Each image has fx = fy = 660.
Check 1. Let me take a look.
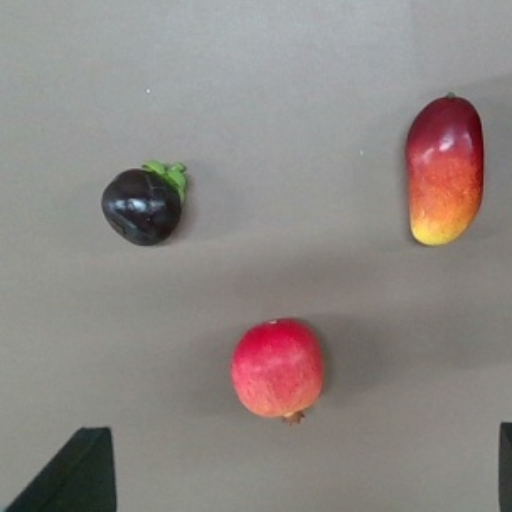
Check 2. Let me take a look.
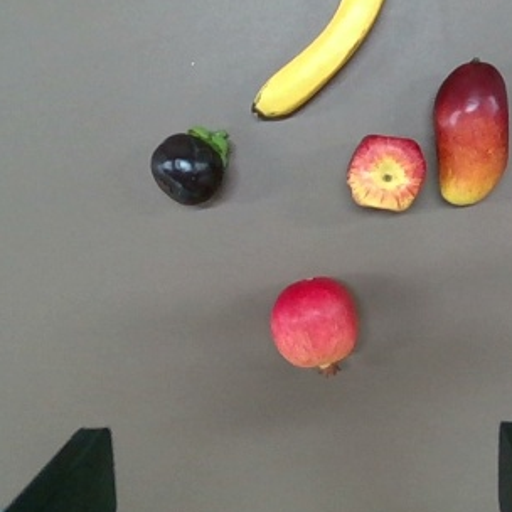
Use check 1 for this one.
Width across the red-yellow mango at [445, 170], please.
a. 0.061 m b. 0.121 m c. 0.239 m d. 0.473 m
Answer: a.
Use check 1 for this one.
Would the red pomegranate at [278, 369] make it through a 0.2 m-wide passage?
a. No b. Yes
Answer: b.
